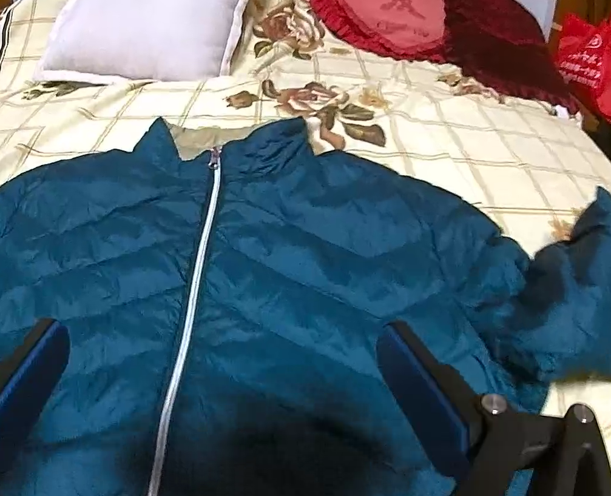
[request] Estimate how far from the lens the point at [512, 46] is. Use centimetres. Use a full sentence.
[reply] The point at [512, 46] has a depth from the camera of 82.6 cm.
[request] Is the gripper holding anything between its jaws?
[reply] No, its jaws look open and empty.
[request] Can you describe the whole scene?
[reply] A blue quilted jacket with its front zipped up is laid out on a bed, with an open gripper reaching over it. The bed has a cream cover with brown checks and flowers. A pale pillow and a red ruffled cushion lie toward the back, and a bright red bag is at the right edge.
[request] I'm wondering how far the point at [388, 76] is from the white zipper at [195, 285]. Use centimetres. Use a full sentence.
[reply] The distance of the white zipper at [195, 285] from the point at [388, 76] is about 65.2 cm.
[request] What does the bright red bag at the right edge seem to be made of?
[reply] Thin plastic.
